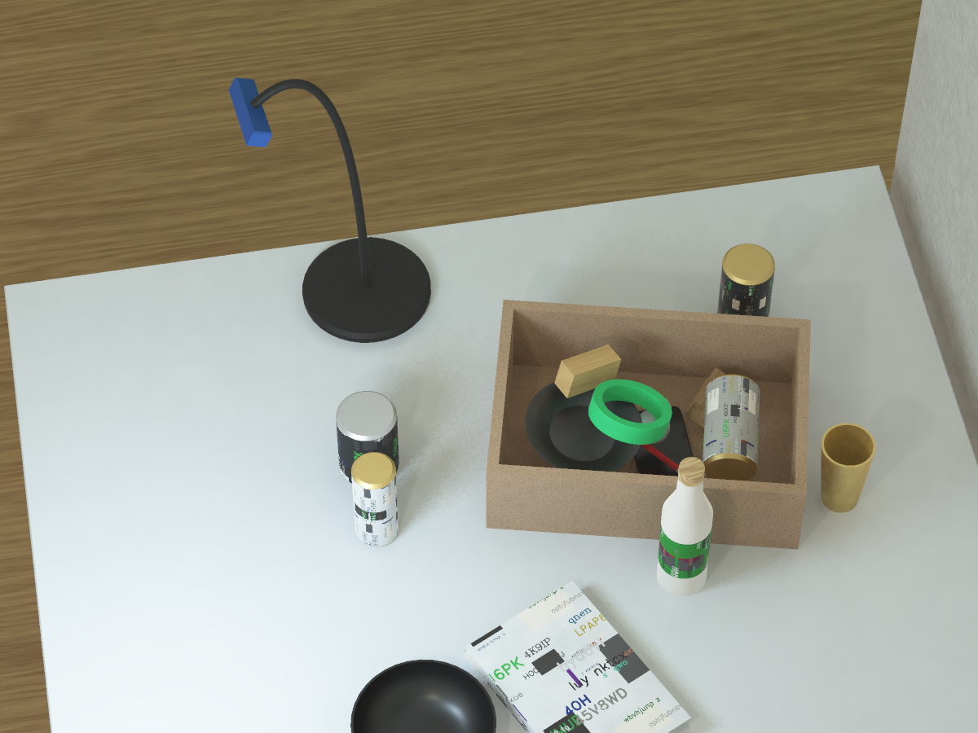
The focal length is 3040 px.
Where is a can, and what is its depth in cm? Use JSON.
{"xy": [366, 428], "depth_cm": 365.9}
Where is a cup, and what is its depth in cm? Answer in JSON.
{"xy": [845, 465], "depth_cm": 362.5}
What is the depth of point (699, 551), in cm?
357.7
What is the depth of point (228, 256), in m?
3.955
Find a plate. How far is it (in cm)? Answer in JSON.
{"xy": [575, 432], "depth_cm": 370.7}
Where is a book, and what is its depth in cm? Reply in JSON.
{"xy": [572, 672], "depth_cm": 356.0}
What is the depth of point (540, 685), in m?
3.550
